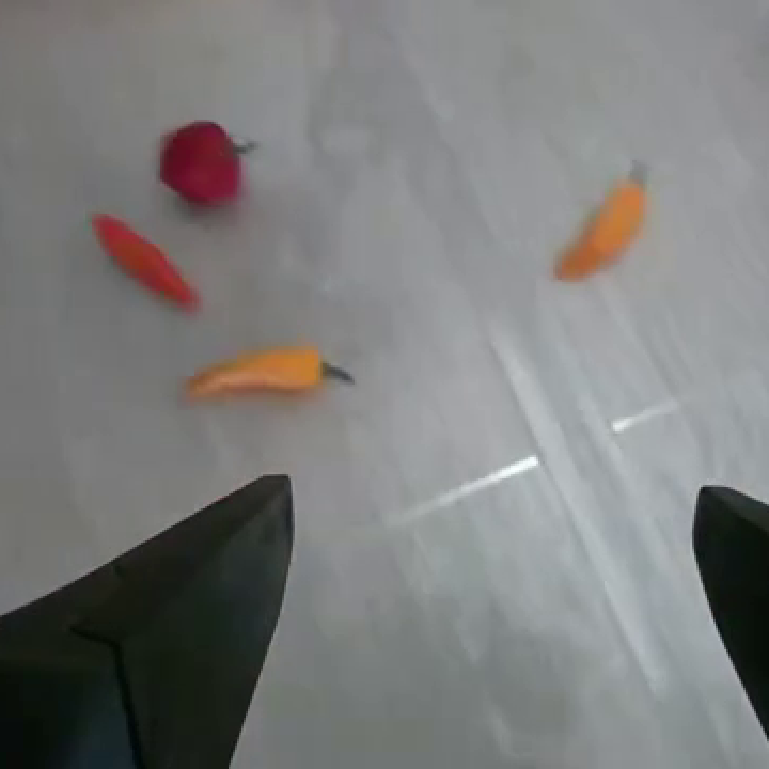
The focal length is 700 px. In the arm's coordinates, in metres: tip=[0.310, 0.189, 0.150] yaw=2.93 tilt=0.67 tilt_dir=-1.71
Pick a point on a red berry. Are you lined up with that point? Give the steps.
Red berry: pixel (199, 163)
Where the gripper would land, going straight down: (494, 569)
Error right in the image ≈ -0.117 m
Error up in the image ≈ 0.159 m
Image right, in the arm's axes = (cos(yaw), sin(yaw)) = (cos(2.93), sin(2.93)) = (-0.978, 0.210)
Image up, in the arm's axes = (-sin(yaw), cos(yaw)) = (-0.210, -0.978)
Move = error right × image right + error up × image up = -0.117 × (-0.978, 0.210) + 0.159 × (-0.210, -0.978) = (0.081, -0.180) m
Target = tip + move = (0.310, 0.189) + (0.081, -0.180) = (0.391, 0.009) m
Distance to move = √(0.081² + (-0.180)²) = 0.197 m
Lined up (within 0.02 m)? 0.197 ≥ 0.02, so no
